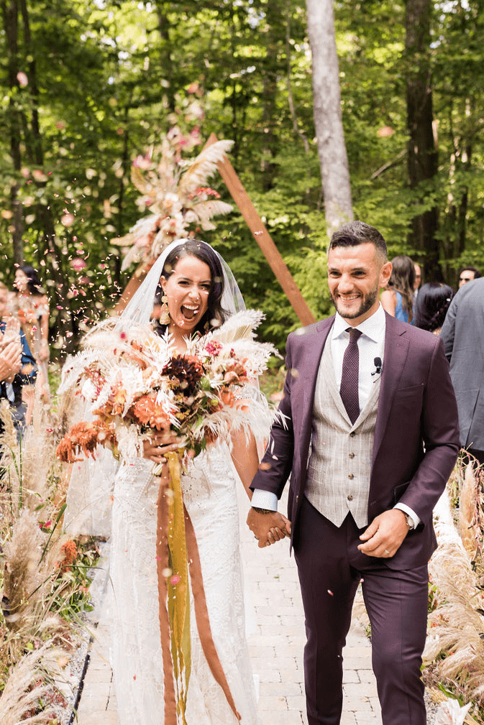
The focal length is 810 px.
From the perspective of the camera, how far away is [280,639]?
4.92 metres

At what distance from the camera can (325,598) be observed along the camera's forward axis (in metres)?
3.29

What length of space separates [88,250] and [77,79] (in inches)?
362

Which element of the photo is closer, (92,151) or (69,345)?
(69,345)

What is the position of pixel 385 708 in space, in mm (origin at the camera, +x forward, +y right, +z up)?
(2965, 535, -1287)

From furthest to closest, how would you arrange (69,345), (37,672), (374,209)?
(374,209)
(69,345)
(37,672)

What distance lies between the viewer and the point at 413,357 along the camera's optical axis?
10.1 feet

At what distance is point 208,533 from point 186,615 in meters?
0.35

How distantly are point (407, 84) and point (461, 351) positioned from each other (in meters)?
9.97

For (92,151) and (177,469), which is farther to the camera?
(92,151)

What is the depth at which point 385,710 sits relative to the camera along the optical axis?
2961 mm

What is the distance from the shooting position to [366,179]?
13.5 m

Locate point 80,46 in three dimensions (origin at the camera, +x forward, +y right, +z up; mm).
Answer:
(13417, -2626, 5153)

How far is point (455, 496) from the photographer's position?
16.8 ft

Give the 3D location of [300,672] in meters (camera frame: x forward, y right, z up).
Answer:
(4.49, 0.33, -1.74)

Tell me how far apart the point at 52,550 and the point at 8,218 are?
1007 cm

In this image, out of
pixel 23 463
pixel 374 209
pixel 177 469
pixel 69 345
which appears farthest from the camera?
pixel 374 209

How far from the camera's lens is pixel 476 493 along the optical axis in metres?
4.49

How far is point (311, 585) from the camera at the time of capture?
10.8ft

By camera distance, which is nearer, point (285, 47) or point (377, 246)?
point (377, 246)

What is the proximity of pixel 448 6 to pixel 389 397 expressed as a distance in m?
12.8

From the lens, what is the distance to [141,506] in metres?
3.47

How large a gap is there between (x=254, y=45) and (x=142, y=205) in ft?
30.2
